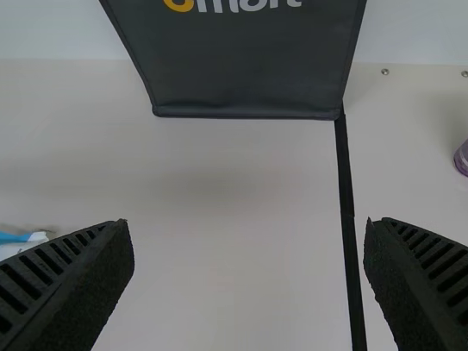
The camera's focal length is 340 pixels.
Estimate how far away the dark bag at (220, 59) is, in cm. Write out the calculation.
Actual size ≈ 29.0 cm
Opposite edges: (133, 59), (352, 59)
Size in pixels = 352 - 133 = 219 px
Distance from the camera = focal length × actual size / size in pixels = 340 × 29.0 / 219 = 45.0 cm
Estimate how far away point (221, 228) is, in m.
0.46
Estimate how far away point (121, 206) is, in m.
0.47
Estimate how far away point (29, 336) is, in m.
0.07
